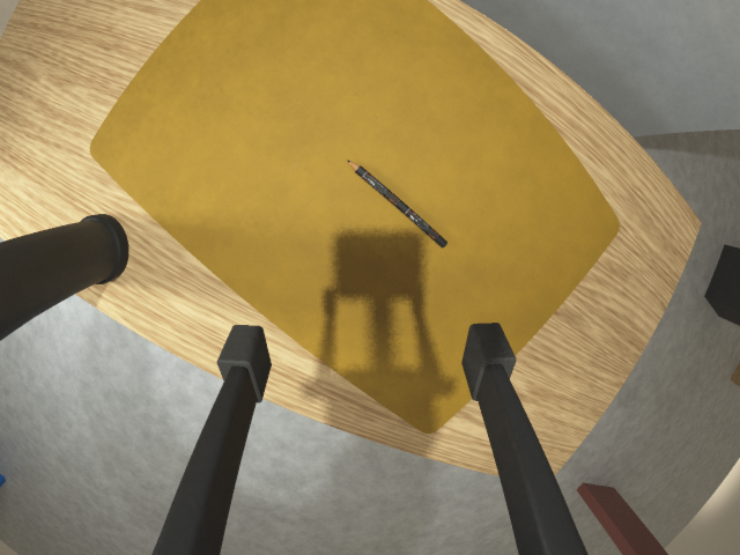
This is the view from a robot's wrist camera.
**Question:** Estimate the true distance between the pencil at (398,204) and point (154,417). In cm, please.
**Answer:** 128.1 cm.

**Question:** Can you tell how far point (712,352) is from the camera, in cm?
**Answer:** 130.9 cm.

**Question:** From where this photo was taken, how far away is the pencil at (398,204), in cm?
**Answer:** 37.9 cm.

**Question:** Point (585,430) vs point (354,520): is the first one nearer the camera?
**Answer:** Yep.

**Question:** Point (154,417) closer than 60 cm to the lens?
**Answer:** Nope.

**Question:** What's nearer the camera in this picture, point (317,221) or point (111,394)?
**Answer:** Point (317,221).

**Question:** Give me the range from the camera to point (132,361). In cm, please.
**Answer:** 103.9 cm.

